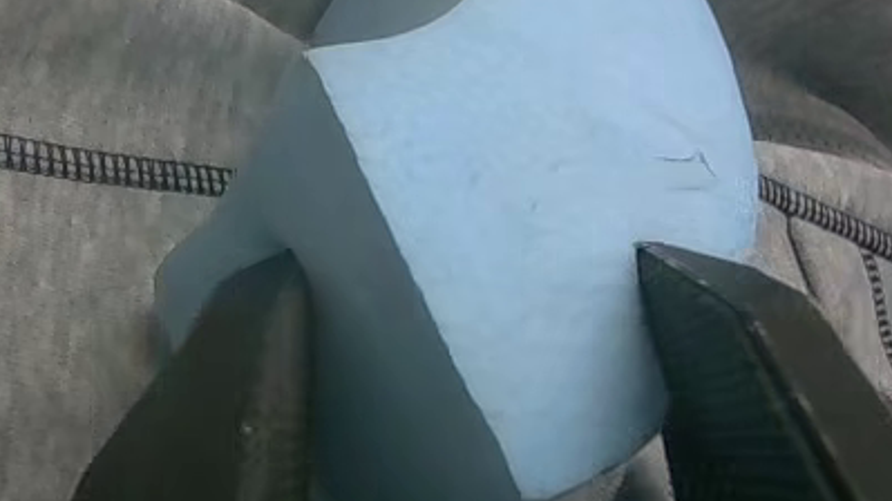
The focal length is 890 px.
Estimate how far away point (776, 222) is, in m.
0.16
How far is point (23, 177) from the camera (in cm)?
11.1
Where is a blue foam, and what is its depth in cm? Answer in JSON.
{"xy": [463, 173], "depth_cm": 9.0}
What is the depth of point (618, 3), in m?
0.13
